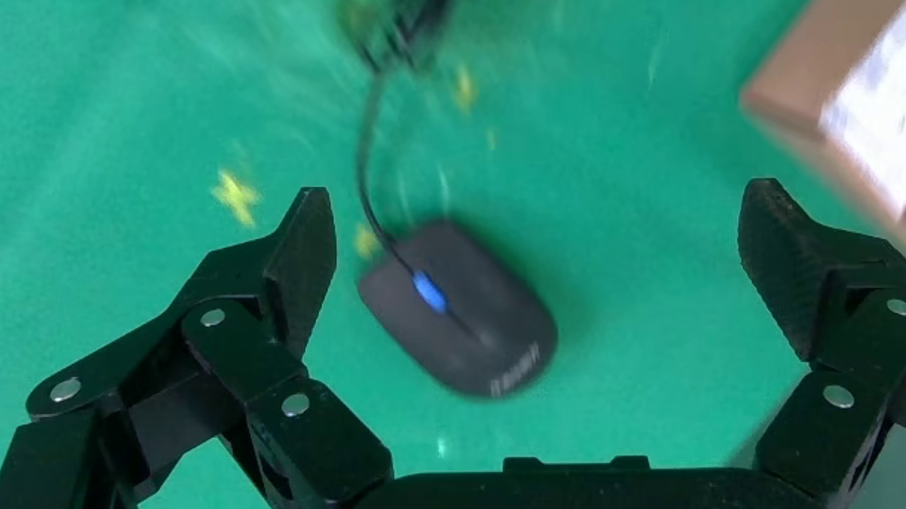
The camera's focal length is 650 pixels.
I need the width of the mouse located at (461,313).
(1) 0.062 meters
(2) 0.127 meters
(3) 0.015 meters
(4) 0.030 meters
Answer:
1
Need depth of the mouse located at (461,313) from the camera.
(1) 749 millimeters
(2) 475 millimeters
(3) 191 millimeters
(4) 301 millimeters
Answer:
4
